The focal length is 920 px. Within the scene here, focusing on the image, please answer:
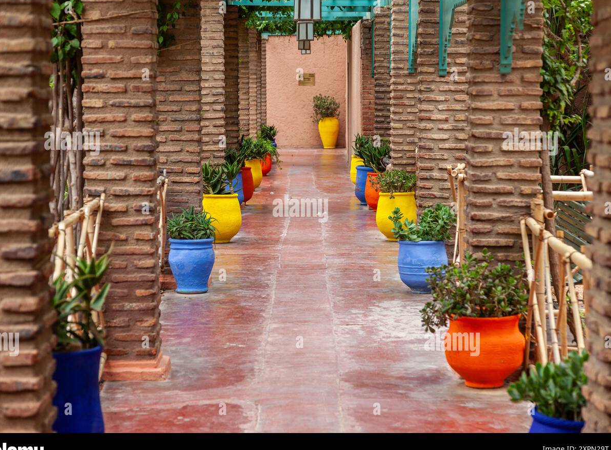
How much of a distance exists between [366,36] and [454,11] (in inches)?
359

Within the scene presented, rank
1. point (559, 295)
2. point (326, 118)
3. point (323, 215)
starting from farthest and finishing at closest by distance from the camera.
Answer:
point (326, 118) > point (323, 215) > point (559, 295)

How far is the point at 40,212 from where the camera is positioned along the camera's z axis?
366 cm

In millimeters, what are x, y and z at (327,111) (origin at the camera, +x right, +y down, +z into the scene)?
(704, -3568, 28926)

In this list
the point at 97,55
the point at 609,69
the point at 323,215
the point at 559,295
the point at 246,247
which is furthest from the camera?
the point at 323,215

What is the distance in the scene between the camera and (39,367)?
11.8 ft

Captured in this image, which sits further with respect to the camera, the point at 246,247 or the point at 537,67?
the point at 246,247

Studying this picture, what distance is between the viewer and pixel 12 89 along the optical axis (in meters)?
3.55

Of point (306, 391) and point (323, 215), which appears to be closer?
point (306, 391)

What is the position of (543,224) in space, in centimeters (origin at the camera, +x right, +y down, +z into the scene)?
(153, 0, 588)

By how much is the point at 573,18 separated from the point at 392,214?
11.4 feet

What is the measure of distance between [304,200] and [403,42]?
416 centimetres

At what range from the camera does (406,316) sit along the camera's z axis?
7.82 m

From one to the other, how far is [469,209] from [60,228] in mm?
2771

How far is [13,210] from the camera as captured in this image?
140 inches

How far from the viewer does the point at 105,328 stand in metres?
6.06

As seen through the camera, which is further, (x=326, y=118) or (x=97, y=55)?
(x=326, y=118)

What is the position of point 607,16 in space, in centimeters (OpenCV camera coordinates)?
(120, -83, 367)

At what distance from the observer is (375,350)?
6730 millimetres

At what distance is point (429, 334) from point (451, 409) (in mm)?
1817

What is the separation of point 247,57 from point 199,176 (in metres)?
12.3

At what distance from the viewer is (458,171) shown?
7898 millimetres

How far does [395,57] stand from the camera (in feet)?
41.4
